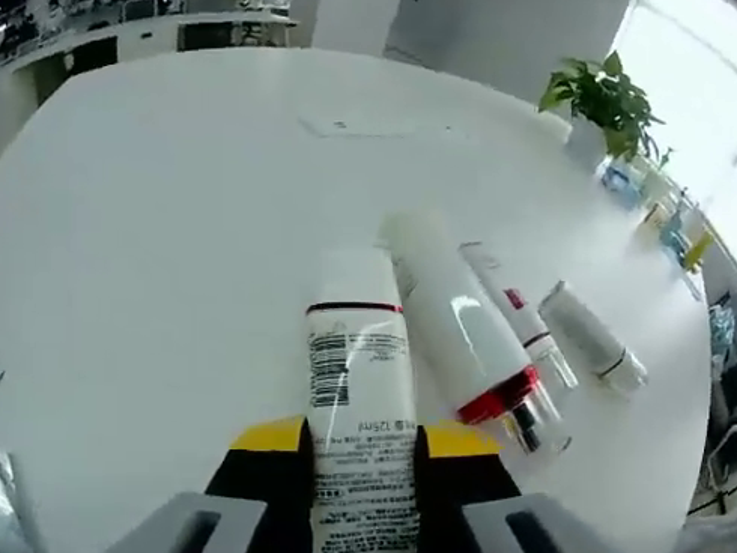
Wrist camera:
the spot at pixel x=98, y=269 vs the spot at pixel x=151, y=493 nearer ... the spot at pixel x=151, y=493
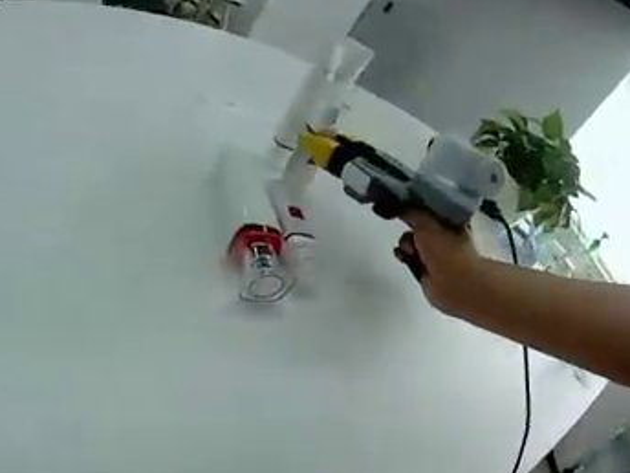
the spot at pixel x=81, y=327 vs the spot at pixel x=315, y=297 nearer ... the spot at pixel x=81, y=327
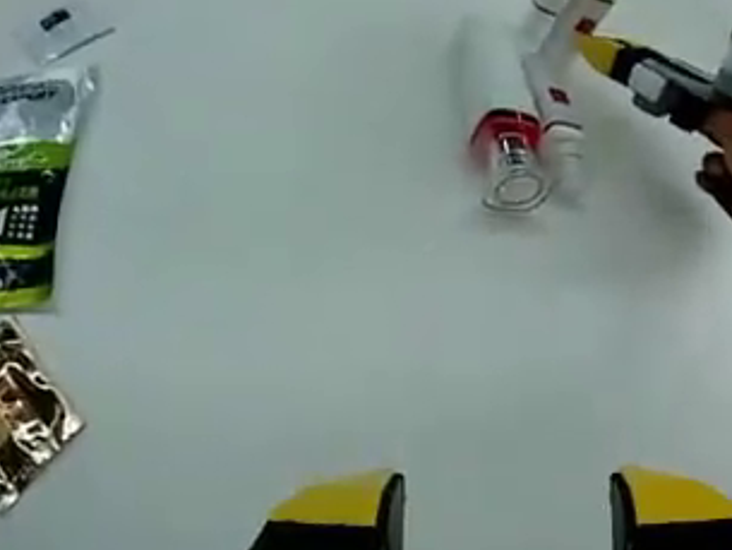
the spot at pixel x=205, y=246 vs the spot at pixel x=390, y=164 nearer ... the spot at pixel x=205, y=246
